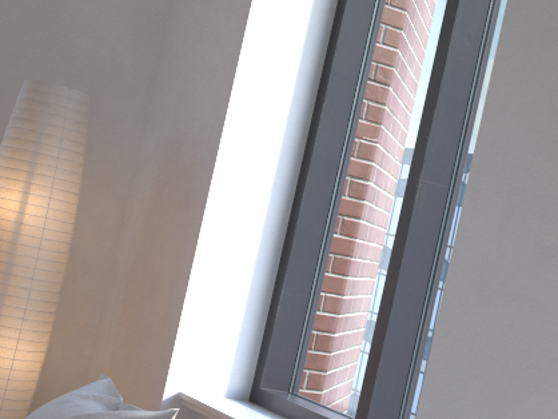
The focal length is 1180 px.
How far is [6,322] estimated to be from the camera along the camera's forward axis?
4.10 m

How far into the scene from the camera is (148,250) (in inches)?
171

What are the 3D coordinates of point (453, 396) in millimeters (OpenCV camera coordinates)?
(414, 446, 2824)

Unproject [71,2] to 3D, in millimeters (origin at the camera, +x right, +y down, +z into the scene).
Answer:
(-828, -827, 4705)

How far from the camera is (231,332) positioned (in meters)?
4.13

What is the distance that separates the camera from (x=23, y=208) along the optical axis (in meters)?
4.12

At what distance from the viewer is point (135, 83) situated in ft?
15.2

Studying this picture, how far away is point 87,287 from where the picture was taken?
15.1 feet

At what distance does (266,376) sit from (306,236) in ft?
1.68

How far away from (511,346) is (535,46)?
718 mm

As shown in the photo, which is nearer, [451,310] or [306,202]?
[451,310]

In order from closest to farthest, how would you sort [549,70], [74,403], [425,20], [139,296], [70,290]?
1. [74,403]
2. [549,70]
3. [425,20]
4. [139,296]
5. [70,290]

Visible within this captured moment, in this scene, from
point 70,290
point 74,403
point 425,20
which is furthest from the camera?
point 70,290

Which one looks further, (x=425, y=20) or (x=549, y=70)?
(x=425, y=20)

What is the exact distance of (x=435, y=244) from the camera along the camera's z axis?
12.1 feet

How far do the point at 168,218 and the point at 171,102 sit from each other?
1.54ft

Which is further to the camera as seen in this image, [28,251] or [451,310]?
[28,251]

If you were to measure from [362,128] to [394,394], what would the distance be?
100 centimetres

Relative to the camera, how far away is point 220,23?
422 cm

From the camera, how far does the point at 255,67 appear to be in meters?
4.09

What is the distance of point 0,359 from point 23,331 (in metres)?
0.12

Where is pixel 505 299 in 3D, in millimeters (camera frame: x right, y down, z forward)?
(522, 208, 2746)

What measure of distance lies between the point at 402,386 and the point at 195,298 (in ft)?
2.63
